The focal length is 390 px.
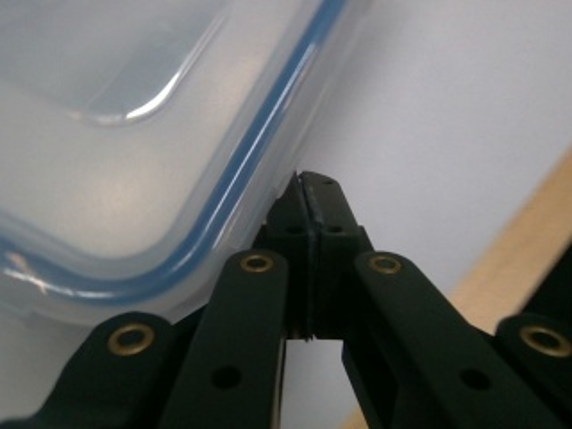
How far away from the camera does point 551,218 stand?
18.7 centimetres

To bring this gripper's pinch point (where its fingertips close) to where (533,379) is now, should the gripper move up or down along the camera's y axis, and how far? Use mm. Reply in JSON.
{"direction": "down", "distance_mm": 21}

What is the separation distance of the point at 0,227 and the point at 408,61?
168mm

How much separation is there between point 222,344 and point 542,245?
7.11 inches

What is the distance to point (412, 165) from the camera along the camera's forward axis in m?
0.160

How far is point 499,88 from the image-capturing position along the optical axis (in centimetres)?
17.9

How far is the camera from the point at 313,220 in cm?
9.1

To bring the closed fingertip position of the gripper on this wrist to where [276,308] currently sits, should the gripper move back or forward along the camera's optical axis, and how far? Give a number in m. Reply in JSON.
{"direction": "back", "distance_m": 0.046}

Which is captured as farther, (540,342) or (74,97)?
(74,97)

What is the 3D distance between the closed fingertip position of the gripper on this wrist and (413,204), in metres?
0.063

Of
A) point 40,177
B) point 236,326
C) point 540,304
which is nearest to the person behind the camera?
point 236,326

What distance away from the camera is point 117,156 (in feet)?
0.462

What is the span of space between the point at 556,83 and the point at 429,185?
91 millimetres

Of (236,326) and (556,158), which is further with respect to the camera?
(556,158)

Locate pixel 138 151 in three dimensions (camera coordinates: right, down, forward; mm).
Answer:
(-55, -24, 143)

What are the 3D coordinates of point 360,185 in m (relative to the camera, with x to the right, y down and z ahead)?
(0.029, -0.012, 0.153)

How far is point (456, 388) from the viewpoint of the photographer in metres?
0.050

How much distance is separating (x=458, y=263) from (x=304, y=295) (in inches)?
3.57

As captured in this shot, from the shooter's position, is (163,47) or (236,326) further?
(163,47)

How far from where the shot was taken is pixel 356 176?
0.154m

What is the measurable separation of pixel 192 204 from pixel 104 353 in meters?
0.079

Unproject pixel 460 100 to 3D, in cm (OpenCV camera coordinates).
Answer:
(7.6, -5.0, 17.3)

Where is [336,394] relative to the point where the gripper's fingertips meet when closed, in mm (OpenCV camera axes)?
(11, 58, 19)

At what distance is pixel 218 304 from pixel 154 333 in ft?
0.037

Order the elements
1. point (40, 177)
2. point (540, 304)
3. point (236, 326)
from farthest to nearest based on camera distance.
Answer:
1. point (540, 304)
2. point (40, 177)
3. point (236, 326)

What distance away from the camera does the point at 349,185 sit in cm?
15.2

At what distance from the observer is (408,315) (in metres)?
0.063
